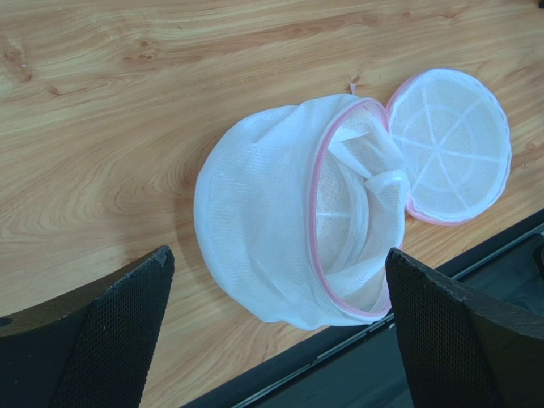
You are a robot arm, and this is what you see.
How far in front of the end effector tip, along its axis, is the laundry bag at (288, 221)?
7.0 cm or so.

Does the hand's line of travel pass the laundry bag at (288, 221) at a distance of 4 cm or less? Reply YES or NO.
NO

